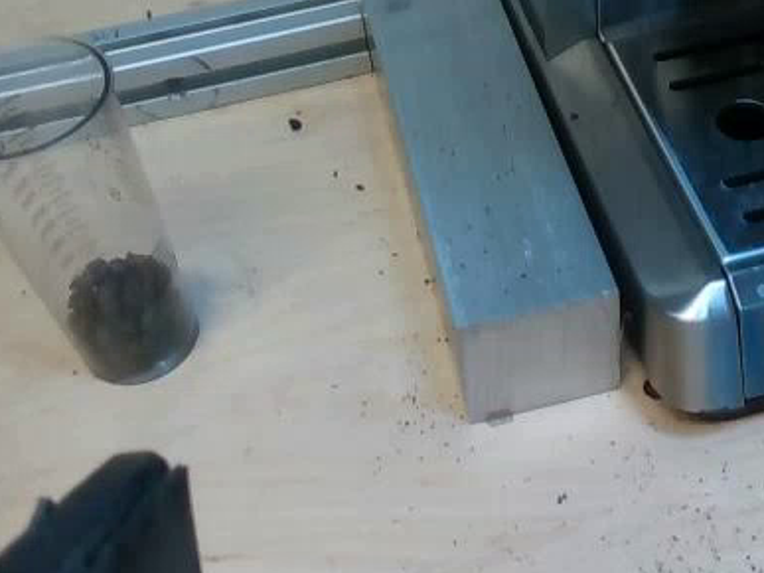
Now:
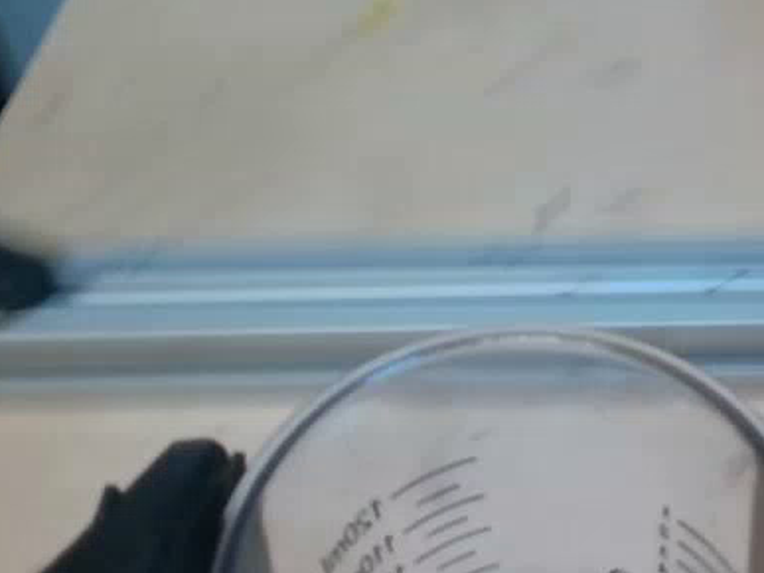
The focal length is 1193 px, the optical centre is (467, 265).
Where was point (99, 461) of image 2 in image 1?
out of view
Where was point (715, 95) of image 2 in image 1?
out of view
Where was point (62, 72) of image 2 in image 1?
out of view
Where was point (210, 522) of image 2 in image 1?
on the gripper
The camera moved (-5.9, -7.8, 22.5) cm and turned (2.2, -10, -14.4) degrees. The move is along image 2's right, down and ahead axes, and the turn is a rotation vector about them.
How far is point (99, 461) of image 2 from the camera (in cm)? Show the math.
Same point in image 1: out of view, so can't triangulate
Estimated depth: about 27.1 cm
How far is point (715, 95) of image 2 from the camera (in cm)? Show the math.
Same point in image 1: out of view, so can't triangulate
Estimated depth: about 35.0 cm
